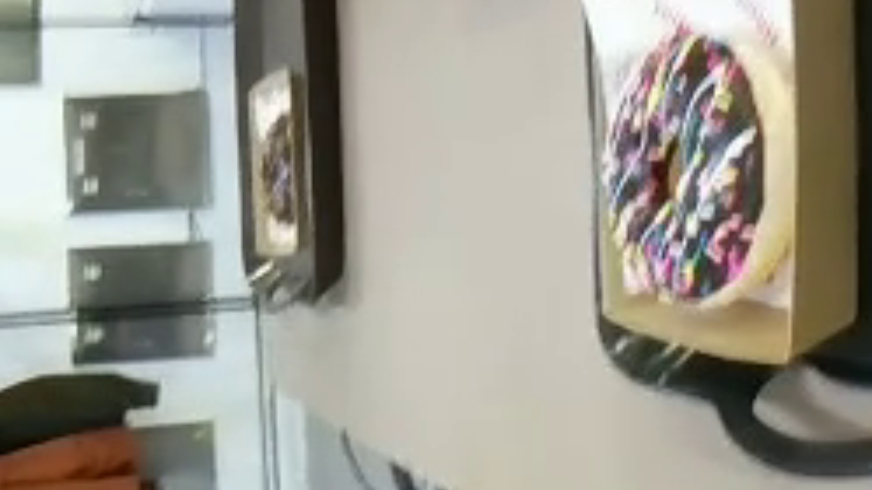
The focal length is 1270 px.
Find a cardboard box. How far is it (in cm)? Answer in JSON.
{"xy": [751, 330], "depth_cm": 40.7}
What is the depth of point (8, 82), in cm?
403.7
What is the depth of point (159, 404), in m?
4.305
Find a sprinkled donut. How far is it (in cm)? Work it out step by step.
Location: (698, 162)
Opposite edges: (692, 302), (703, 36)
Size in pixels = sqrt((703 - 692)^2 + (302 - 36)^2) = 266 px
Actual size: about 9.0 cm
Depth = focal length * actual size / size in pixels = 1270 * 9.0 / 266 = 43.0 cm
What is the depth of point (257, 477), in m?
4.429
